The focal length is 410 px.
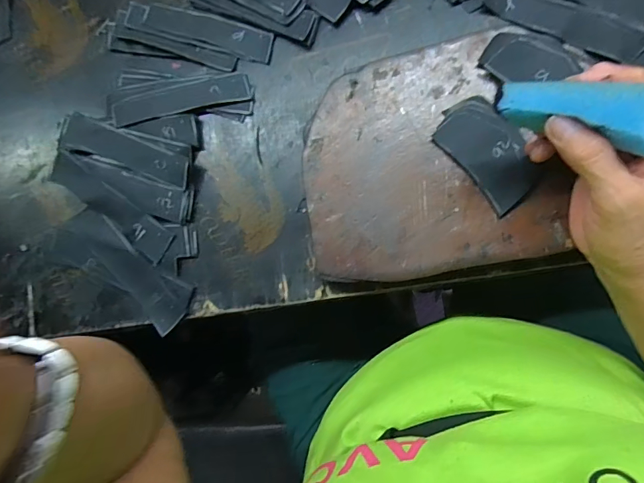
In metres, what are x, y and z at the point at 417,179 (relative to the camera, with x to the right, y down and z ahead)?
(0.074, -0.048, 0.310)

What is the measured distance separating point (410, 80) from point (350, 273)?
0.517ft

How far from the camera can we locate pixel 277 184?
0.355m

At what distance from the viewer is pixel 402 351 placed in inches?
13.84

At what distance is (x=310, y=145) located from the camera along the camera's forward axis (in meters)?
0.330

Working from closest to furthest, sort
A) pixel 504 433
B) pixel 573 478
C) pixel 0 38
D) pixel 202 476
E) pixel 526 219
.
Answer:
1. pixel 573 478
2. pixel 504 433
3. pixel 526 219
4. pixel 0 38
5. pixel 202 476

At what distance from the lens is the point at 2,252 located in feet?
1.351

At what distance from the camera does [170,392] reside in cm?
111.7

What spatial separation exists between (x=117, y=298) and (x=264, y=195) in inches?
6.29

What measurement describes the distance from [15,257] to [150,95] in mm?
196

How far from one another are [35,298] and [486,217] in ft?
1.326

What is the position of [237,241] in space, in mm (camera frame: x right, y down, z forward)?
(-71, 0, 361)

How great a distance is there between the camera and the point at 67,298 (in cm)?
39.4

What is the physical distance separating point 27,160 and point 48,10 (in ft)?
0.472

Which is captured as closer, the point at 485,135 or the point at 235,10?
the point at 485,135

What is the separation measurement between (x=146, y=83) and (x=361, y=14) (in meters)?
0.200

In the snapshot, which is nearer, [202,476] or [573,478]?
[573,478]

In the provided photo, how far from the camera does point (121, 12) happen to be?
39.3cm

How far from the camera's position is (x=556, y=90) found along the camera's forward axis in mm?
220

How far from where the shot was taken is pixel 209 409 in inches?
45.04

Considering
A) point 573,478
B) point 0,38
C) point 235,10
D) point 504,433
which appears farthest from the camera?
point 0,38

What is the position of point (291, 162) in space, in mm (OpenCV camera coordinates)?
(-25, -68, 354)

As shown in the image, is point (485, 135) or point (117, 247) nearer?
point (485, 135)
